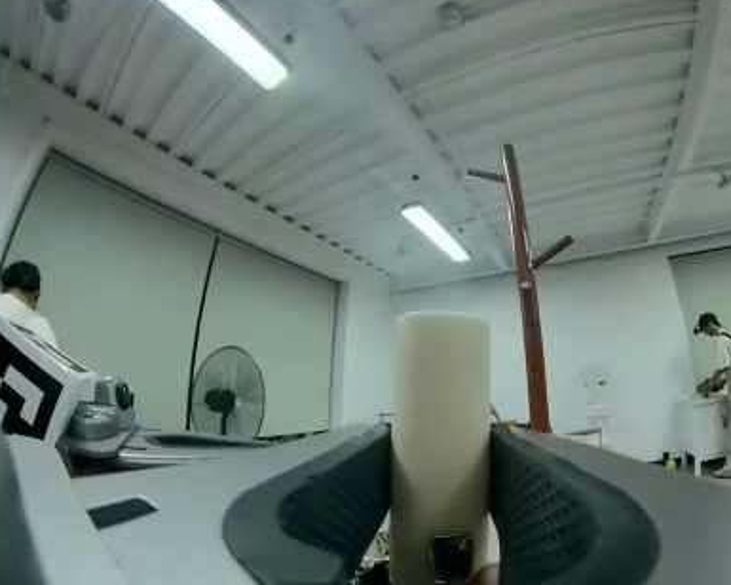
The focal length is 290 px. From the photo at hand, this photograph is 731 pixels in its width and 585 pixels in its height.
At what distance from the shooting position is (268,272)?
198.17 inches

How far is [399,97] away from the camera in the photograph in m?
2.294

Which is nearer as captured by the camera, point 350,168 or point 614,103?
point 614,103

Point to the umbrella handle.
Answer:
(443, 432)

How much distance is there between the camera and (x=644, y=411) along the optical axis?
3.140m

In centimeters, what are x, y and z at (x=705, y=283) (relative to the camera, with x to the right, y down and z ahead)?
(583.7, -11.5, 283.5)

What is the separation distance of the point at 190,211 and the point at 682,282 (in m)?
8.013

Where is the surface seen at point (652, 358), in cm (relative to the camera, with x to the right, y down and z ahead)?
(471.0, 118.1, 325.5)

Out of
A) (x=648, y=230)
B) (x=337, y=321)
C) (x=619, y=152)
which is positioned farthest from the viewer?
(x=337, y=321)

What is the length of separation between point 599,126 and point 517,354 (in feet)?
13.697

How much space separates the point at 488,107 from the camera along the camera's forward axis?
2.281m

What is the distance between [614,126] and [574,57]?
40.99 inches

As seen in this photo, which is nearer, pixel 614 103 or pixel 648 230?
pixel 614 103

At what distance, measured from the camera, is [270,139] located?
3.115m

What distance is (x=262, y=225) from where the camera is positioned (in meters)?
4.541

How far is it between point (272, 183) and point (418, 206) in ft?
6.931

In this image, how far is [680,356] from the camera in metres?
2.920

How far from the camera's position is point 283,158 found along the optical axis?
340.5 centimetres
